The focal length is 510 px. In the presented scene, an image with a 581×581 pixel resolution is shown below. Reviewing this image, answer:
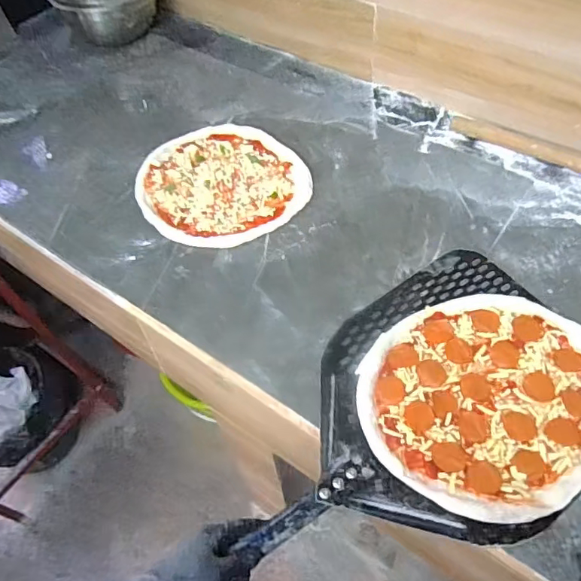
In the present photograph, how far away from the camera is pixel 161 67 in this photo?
1.178 metres

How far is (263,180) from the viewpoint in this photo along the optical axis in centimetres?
93.3

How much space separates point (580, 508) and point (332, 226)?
1.738ft

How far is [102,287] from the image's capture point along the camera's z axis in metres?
0.815

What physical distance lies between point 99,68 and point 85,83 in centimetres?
5.5

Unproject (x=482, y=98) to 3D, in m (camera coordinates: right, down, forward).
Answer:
(0.358, -0.360, 0.957)

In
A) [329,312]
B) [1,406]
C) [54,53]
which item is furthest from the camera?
[1,406]

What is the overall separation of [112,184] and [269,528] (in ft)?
2.239

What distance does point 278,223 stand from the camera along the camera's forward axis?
87.2 cm

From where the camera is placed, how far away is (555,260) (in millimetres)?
802

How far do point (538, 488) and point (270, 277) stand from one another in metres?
0.462

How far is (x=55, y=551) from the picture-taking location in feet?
4.880

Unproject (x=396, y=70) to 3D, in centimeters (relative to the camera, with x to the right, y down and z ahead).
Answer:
(21.5, -44.8, 104.1)

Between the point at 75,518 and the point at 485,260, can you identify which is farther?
the point at 75,518

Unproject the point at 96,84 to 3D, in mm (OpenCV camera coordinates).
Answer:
(-439, -466, 1156)

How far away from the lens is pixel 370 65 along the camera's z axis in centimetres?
107.4

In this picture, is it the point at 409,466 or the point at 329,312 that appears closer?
the point at 409,466

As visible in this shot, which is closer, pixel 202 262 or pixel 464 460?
pixel 464 460

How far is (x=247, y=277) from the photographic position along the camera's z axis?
2.670 ft

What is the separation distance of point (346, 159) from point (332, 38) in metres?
0.319

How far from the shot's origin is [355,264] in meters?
0.818

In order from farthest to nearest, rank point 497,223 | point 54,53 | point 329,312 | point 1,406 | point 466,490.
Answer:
point 1,406 > point 54,53 > point 497,223 > point 329,312 > point 466,490

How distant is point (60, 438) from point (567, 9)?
1630mm
